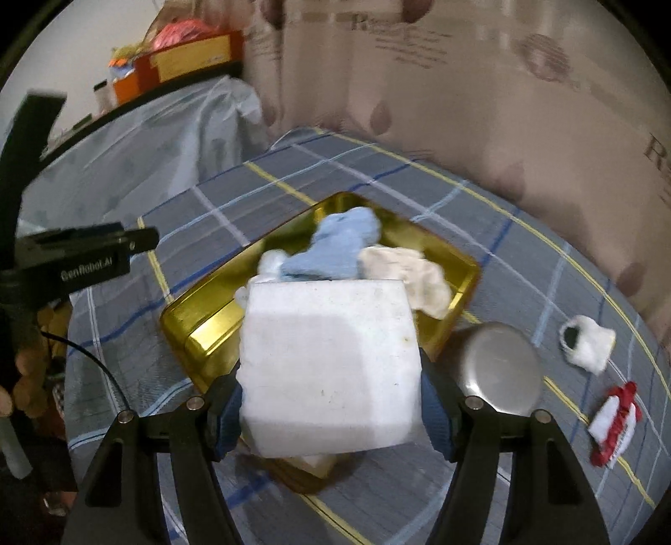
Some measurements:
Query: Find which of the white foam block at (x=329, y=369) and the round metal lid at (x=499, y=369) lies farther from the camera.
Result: round metal lid
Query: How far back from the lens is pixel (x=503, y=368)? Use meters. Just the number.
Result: 0.157
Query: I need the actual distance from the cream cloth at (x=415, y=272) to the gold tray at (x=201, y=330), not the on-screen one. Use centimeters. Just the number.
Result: 19.3
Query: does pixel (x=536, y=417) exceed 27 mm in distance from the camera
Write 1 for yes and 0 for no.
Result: 1
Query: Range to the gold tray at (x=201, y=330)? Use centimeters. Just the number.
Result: 21.5
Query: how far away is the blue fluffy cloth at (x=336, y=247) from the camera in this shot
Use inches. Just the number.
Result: 7.8
